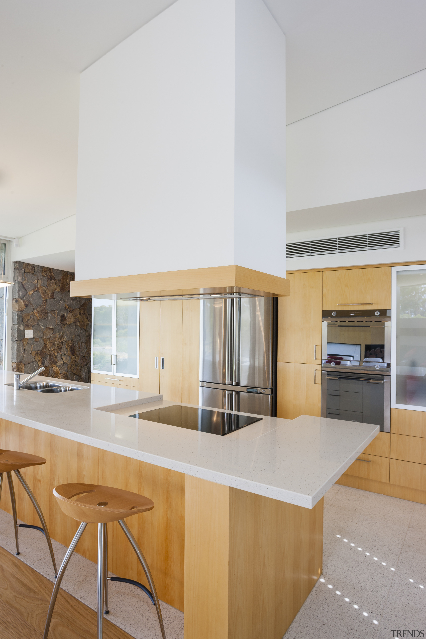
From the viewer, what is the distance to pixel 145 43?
76.3 inches

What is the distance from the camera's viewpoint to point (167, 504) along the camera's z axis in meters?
1.75

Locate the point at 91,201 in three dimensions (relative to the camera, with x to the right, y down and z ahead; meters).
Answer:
(-0.72, -0.70, 2.20)

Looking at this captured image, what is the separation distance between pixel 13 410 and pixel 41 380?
1246 millimetres

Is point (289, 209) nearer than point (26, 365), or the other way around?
point (289, 209)

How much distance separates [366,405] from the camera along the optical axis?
3191 millimetres

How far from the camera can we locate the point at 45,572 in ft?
6.67

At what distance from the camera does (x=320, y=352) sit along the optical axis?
343 cm

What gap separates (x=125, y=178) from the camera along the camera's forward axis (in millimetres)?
2020

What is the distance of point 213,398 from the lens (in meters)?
3.85

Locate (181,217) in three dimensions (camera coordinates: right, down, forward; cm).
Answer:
(-15, -49, 177)

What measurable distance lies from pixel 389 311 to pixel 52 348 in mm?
5032

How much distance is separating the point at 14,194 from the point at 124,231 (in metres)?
2.66

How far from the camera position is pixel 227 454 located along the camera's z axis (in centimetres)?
140

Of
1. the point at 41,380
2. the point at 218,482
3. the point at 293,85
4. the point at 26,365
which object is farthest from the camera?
the point at 26,365

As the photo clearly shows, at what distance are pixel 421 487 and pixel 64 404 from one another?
110 inches

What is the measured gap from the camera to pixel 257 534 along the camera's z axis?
144 centimetres

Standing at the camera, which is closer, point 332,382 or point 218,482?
point 218,482

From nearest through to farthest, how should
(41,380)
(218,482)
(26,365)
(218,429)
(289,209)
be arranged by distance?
1. (218,482)
2. (218,429)
3. (289,209)
4. (41,380)
5. (26,365)

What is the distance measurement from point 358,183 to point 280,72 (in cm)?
90

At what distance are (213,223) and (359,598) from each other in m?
2.01

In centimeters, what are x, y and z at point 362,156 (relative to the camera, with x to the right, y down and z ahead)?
(99, -107, 244)

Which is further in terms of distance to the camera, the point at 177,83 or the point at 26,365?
the point at 26,365
